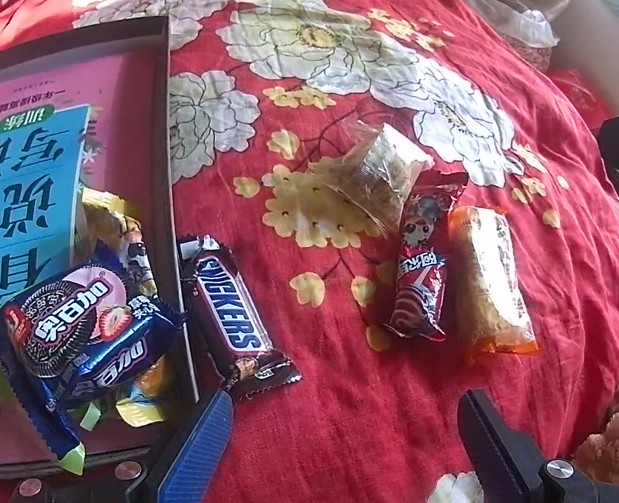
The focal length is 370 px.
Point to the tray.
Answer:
[159,137]

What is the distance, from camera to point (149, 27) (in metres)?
0.246

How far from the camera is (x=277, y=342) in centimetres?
17.8

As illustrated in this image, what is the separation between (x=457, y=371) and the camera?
0.184 meters

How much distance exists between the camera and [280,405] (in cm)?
16.0

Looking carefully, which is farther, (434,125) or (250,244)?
(434,125)

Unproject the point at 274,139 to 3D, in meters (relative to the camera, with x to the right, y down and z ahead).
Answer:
(-0.023, -0.070, 0.229)

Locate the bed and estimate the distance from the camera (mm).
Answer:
[369,426], 163 mm

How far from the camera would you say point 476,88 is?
0.312m

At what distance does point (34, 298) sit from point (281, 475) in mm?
126

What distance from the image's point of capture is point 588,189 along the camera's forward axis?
0.302 m

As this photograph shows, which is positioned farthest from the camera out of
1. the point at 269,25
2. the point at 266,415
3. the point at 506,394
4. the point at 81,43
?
the point at 269,25

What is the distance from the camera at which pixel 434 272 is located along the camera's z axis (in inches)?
7.68

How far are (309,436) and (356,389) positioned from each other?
1.31 inches

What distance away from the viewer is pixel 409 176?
0.701 feet

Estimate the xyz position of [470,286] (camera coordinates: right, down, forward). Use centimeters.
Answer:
(8.7, 1.8, 19.0)

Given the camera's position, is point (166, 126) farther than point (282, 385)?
Yes

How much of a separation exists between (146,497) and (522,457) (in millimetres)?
86

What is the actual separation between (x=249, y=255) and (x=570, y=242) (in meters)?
0.248
